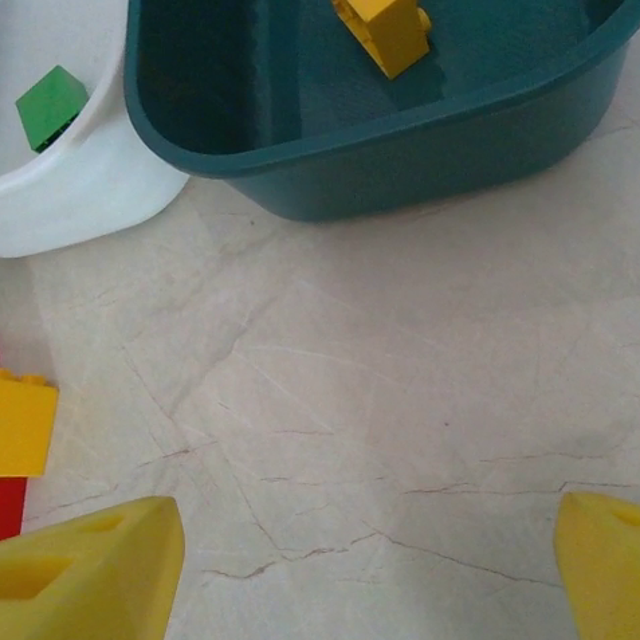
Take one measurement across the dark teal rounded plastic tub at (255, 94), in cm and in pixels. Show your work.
Physical span ≈ 14.8 cm
Edges: (129, 110), (605, 110)
Apparent span = 605 - 129 = 476 px
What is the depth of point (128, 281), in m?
0.24
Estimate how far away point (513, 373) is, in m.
0.17
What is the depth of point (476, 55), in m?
0.20
